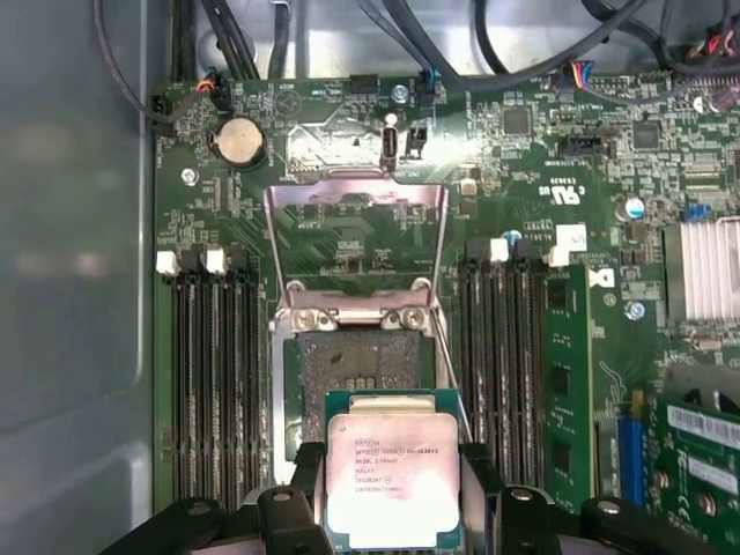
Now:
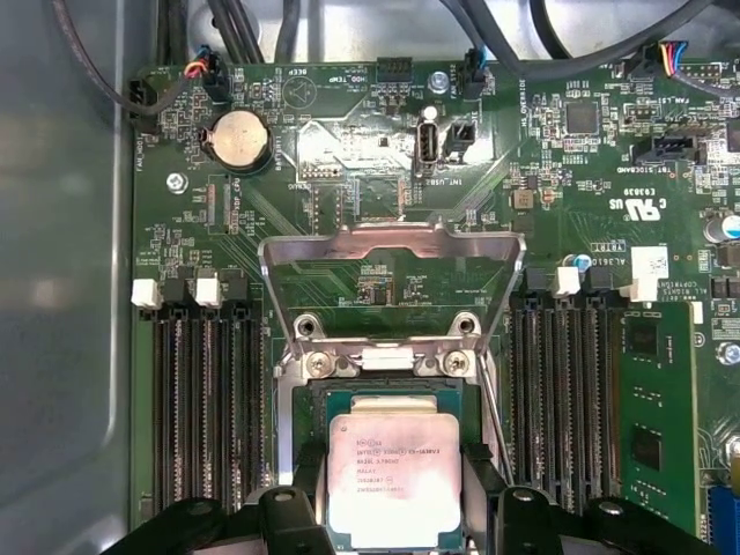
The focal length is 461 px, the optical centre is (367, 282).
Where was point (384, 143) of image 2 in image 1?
[356, 144]
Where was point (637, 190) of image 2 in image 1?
[561, 179]
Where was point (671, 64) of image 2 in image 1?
[580, 79]
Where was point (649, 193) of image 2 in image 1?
[570, 182]
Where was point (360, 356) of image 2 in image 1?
[337, 312]
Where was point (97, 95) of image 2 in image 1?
[128, 108]
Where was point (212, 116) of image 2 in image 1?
[217, 122]
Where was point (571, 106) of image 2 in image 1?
[508, 112]
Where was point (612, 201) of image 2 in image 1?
[541, 188]
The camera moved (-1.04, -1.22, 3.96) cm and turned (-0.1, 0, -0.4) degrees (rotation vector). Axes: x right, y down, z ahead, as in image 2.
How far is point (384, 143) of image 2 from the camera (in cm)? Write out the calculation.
In image 1: (356, 144)
Lens distortion: small
Without the rotation = (356, 144) rotated by (0.1, 0, 0.4) degrees = (357, 143)
Parallax in x = 357 - 384 = -27 px
Pixels from centre = 357 - 367 = -10 px
Depth = (focal length · move right - pixels from centre · move ahead) / parallax = (461 · (-1.04) - (-10) · 3.96) / (-27) = (-479.44 - (-39.6)) / (-27) = -439.84 / (-27) = 16.3 cm
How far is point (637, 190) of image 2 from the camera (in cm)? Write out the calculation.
In image 1: (561, 179)
Lens distortion: small
Without the rotation = (561, 179) rotated by (0.1, 0, 0.4) degrees = (562, 180)
Parallax in x = 562 - 637 = -75 px
Pixels from centre = 562 - 367 = 195 px
Depth = (focal length · move right - pixels from centre · move ahead) / parallax = (461 · (-1.04) - 195 · 3.96) / (-75) = (-479.44 - 772.2) / (-75) = -1251.64 / (-75) = 16.7 cm
